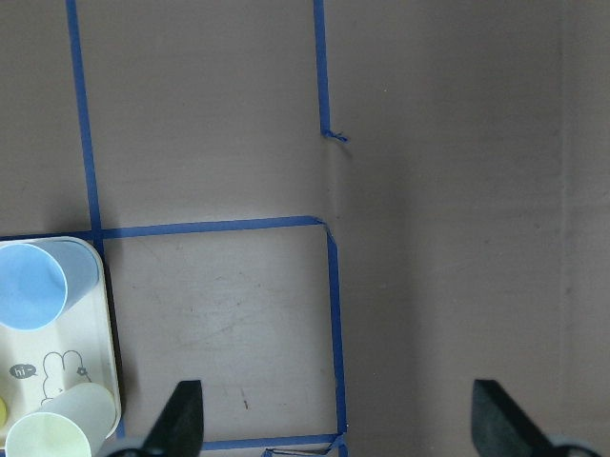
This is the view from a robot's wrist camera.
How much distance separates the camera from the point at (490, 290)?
461 millimeters.
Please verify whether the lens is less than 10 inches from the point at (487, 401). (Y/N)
Y.
